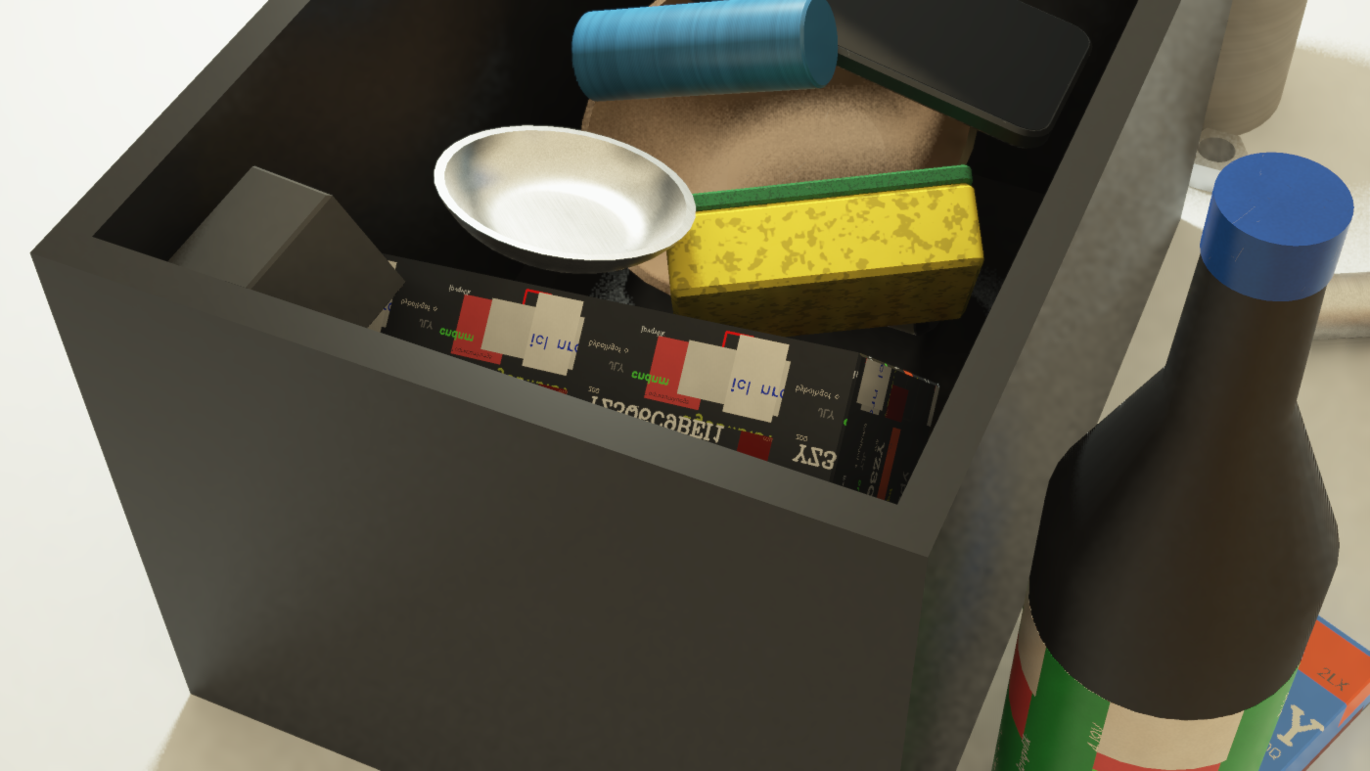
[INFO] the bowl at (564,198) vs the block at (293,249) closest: block
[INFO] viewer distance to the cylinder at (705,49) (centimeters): 67.9
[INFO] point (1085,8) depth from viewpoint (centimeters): 79.2
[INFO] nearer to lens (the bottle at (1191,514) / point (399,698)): bottle at (1191,514)
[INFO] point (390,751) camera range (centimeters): 67.1
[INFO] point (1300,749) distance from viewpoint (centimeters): 65.5
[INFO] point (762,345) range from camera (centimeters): 55.6
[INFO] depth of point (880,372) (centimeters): 56.1
